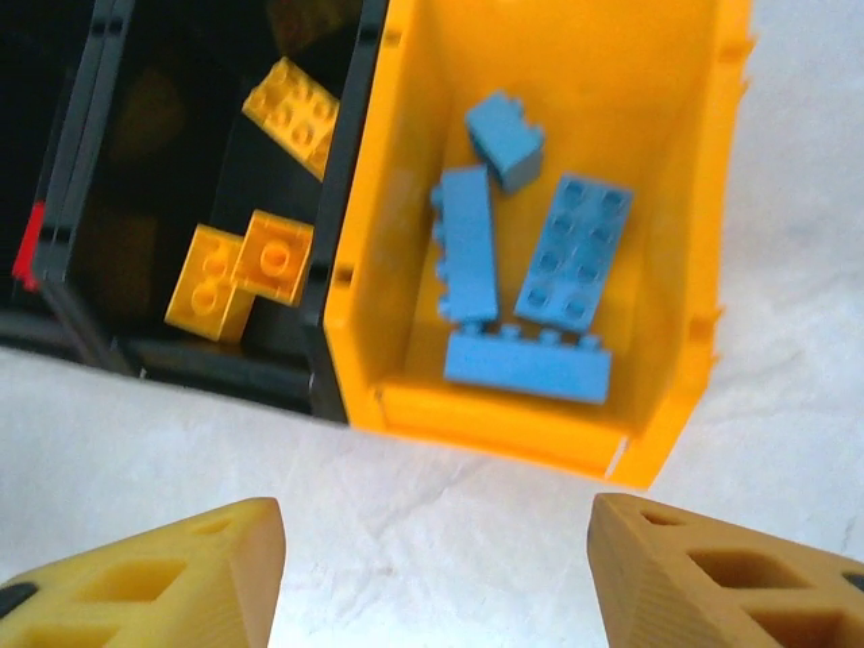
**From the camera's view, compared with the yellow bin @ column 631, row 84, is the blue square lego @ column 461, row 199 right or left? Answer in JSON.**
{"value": "left"}

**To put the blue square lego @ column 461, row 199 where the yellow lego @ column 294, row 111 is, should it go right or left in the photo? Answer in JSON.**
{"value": "left"}

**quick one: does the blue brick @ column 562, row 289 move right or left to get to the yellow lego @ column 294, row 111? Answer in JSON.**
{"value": "left"}

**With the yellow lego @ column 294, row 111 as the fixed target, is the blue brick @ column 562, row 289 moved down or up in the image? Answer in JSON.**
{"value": "up"}

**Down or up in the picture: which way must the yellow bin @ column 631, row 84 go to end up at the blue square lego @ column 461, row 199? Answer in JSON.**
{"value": "down"}

